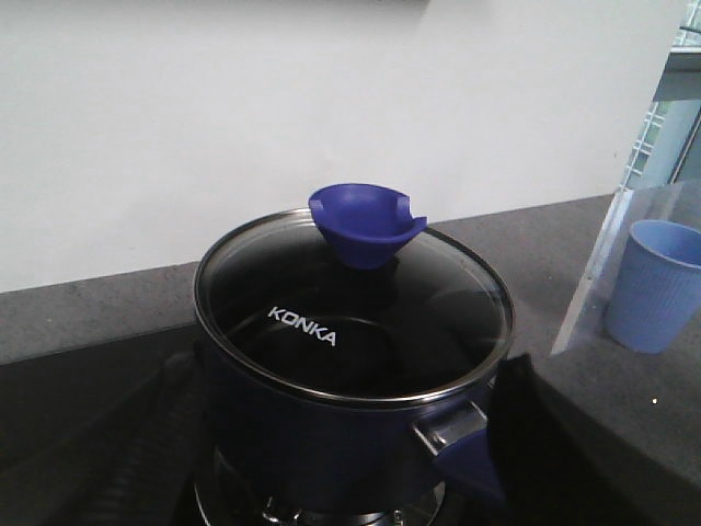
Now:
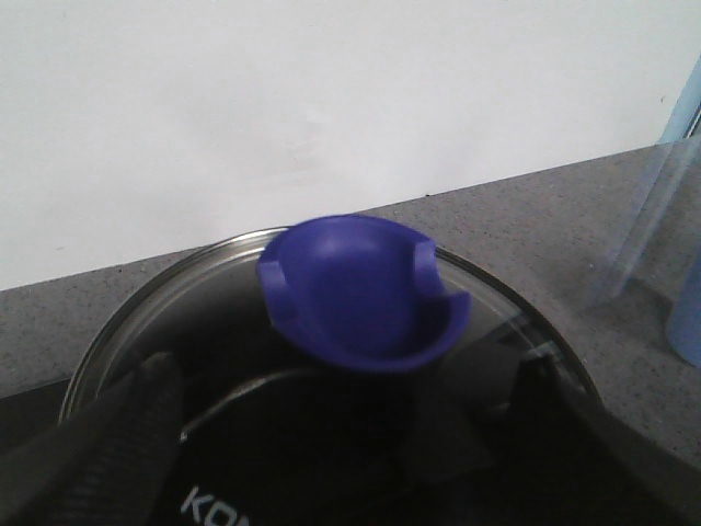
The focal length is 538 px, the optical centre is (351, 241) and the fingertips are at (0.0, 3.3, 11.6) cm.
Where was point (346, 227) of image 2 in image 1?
[358, 189]
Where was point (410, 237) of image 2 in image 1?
[395, 195]
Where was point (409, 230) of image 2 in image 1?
[394, 190]
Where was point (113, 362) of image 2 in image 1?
[212, 276]
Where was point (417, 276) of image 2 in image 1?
[398, 212]
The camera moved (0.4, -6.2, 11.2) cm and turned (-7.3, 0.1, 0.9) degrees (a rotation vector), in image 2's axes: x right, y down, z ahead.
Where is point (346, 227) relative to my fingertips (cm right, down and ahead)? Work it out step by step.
In image 1: (358, 189)
Lens distortion: small
Corrected for the turn = (358, 189) rotated by (7.3, -0.1, -0.9) degrees = (356, 118)
Shift in y = 118 - 227 = -109 px
Pixels from centre = 118 - 241 = -123 px
Depth = (focal length * move down - pixels from centre * move ahead) / shift = (538 * (-6.2) - (-123) * 11.2) / (-109) = (-3335.6 - (-1377.6)) / (-109) = -1958 / (-109) = 18.0 cm
Right of the camera = (x - centre x) * depth / focal length = (346 - 351) * 18.0 / 538 = -0.2 cm
Down from the camera = (y - centre y) * depth / focal length = (227 - 241) * 18.0 / 538 = -0.5 cm
Offset = (right, down, depth) - fingertips = (-0.2, -0.5, 18.0) - (0.0, 3.3, 11.6) = (-0.2, -3.8, 6.4) cm
Is that point where the fingertips would close? no
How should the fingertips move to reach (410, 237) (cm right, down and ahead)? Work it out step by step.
In image 1: (395, 195)
Lens distortion: small
Corrected for the turn = (395, 195) rotated by (7.3, -0.1, -0.9) degrees = (394, 124)
Shift in y = 124 - 237 = -113 px
Pixels from centre = 124 - 241 = -117 px
Depth = (focal length * move down - pixels from centre * move ahead) / shift = (538 * (-6.2) - (-117) * 11.2) / (-113) = (-3335.6 - (-1310.4)) / (-113) = -2025.2 / (-113) = 17.9 cm
Right of the camera = (x - centre x) * depth / focal length = (410 - 351) * 17.9 / 538 = 2.0 cm
Down from the camera = (y - centre y) * depth / focal length = (237 - 241) * 17.9 / 538 = -0.1 cm
Offset = (right, down, depth) - fingertips = (2.0, -0.1, 17.9) - (0.0, 3.3, 11.6) = (2.0, -3.4, 6.3) cm
Is that point where the fingertips would close? no
